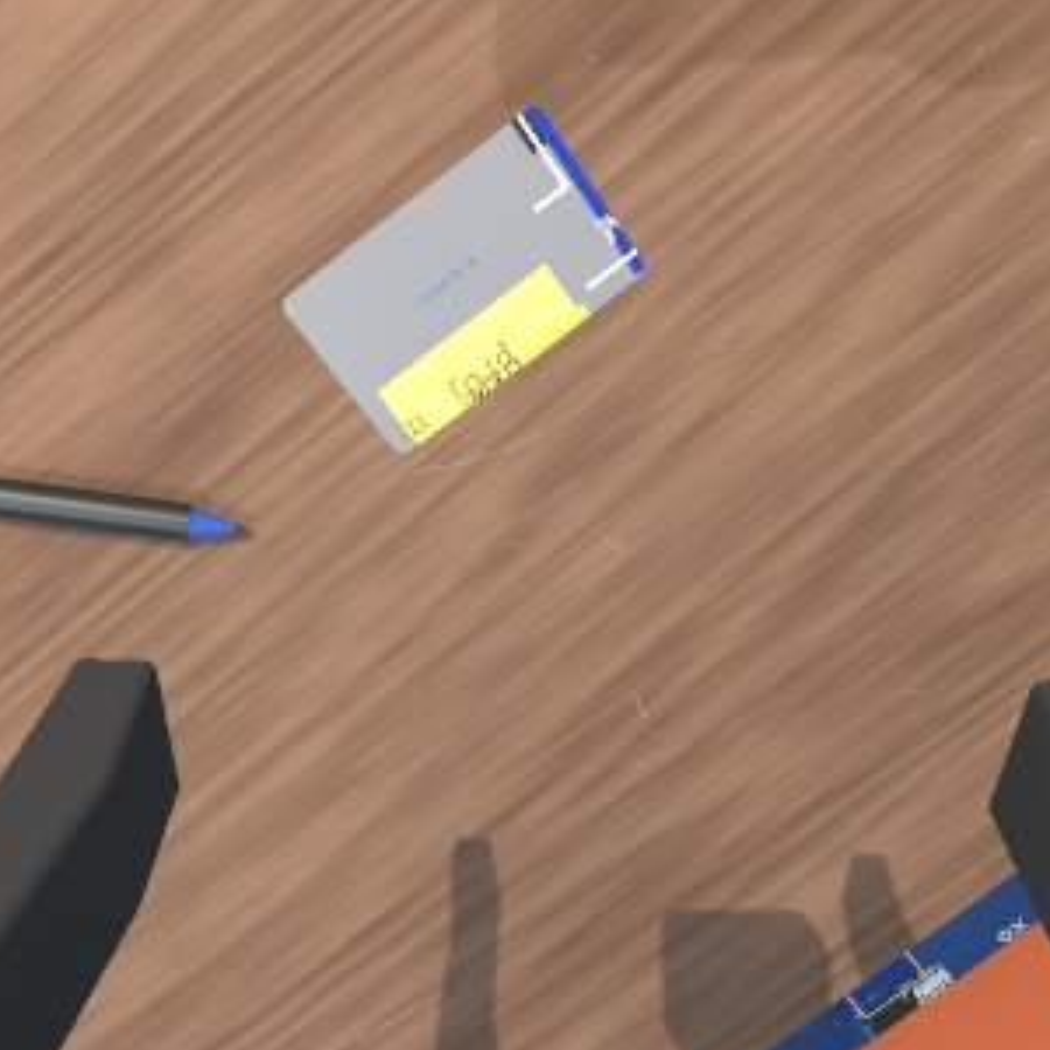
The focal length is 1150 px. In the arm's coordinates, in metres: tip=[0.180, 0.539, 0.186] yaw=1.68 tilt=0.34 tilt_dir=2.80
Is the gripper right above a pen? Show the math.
Pen: pixel (36, 502)
Where the gripper would land: (428, 408)
Gap right in the image ≈ -0.105 m
Gap up in the image ≈ -0.023 m
Image right, in the arm's axes = (cos(yaw), sin(yaw)) = (cos(1.68), sin(1.68)) = (-0.109, 0.994)
Image up, in the arm's axes = (-sin(yaw), cos(yaw)) = (-0.994, -0.109)
Move = gap right × image right + gap up × image up = -0.105 × (-0.109, 0.994) + (-0.023) × (-0.994, -0.109) = (0.034, -0.102) m
Target = tip + move = (0.180, 0.539) + (0.034, -0.102) = (0.214, 0.437) m
Distance to move = √(0.034² + (-0.102)²) = 0.108 m
Lined up (within 0.02 m)? 0.108 ≥ 0.02, so no
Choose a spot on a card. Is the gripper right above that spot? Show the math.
Card: pixel (467, 281)
Where the gripper would land: (428, 408)
Gap right in the image ≈ 0.011 m
Gap up in the image ≈ 0.035 m
Image right, in the arm's axes = (cos(yaw), sin(yaw)) = (cos(1.68), sin(1.68)) = (-0.109, 0.994)
Image up, in the arm's axes = (-sin(yaw), cos(yaw)) = (-0.994, -0.109)
Move = gap right × image right + gap up × image up = 0.011 × (-0.109, 0.994) + 0.035 × (-0.994, -0.109) = (-0.036, 0.007) m
Target = tip + move = (0.180, 0.539) + (-0.036, 0.007) = (0.144, 0.546) m
Distance to move = √((-0.036)² + 0.007²) = 0.037 m
Lined up (within 0.02 m)? 0.037 ≥ 0.02, so no
